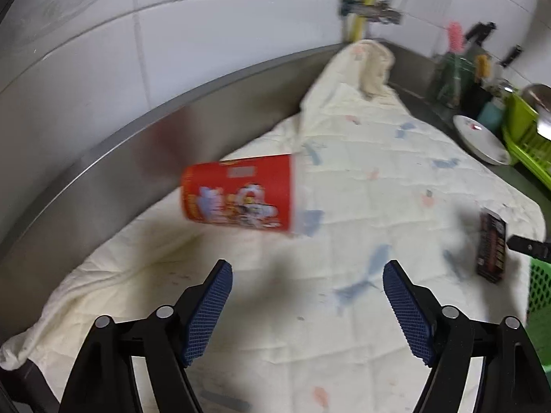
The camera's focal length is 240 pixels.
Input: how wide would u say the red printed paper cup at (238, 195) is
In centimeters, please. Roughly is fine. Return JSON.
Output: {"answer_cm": 6}
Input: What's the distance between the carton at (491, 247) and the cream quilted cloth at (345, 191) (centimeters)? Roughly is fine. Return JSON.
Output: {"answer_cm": 23}
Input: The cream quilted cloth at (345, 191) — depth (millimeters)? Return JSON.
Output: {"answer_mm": 309}
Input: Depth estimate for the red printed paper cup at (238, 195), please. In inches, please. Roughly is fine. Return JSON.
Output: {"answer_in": 8}
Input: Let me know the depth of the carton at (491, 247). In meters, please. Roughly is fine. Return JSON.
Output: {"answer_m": 0.26}
